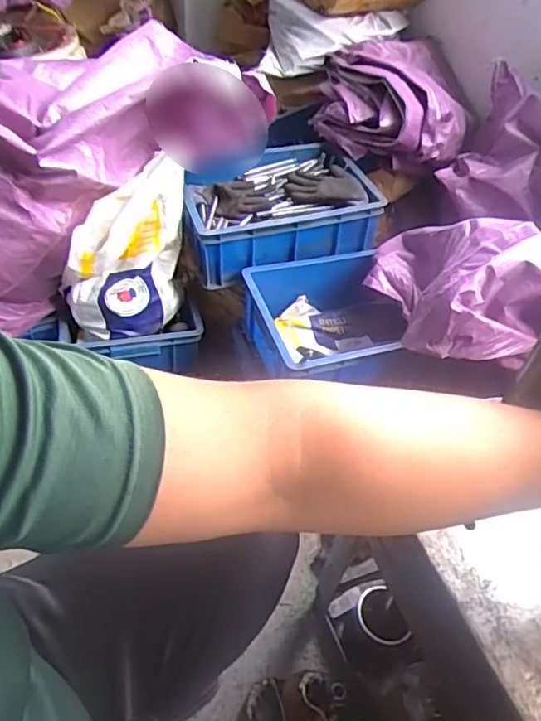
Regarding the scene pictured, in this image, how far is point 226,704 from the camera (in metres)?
0.855

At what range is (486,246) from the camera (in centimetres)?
92.5

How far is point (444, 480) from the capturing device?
338 millimetres

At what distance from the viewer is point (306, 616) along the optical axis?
95.1 cm

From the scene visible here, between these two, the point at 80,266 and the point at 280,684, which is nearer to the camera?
the point at 280,684

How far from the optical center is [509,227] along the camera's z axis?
0.934 m

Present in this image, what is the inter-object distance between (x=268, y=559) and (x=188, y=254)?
74.9cm

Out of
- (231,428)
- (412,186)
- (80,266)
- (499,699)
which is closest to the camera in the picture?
(231,428)

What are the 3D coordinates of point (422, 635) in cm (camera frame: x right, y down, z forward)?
(20.0, 36.1, 74.6)

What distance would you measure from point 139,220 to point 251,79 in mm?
326

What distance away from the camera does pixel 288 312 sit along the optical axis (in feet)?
3.984

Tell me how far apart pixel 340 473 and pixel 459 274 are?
2.215ft

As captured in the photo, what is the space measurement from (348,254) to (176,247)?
35.7cm

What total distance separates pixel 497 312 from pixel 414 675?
54.8 cm

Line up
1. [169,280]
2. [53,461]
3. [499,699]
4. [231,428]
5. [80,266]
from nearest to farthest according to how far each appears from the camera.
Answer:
1. [53,461]
2. [231,428]
3. [499,699]
4. [80,266]
5. [169,280]

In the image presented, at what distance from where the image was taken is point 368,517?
0.340 metres

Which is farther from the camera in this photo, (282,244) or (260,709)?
(282,244)

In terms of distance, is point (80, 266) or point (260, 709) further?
point (80, 266)

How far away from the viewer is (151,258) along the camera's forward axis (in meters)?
1.124

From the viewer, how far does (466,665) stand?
2.266 feet

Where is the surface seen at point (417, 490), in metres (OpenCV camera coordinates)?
(0.087, 0.076, 0.334)

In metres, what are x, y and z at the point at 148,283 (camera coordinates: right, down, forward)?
(-0.246, -0.154, 1.140)

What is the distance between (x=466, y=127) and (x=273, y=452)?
3.892 feet
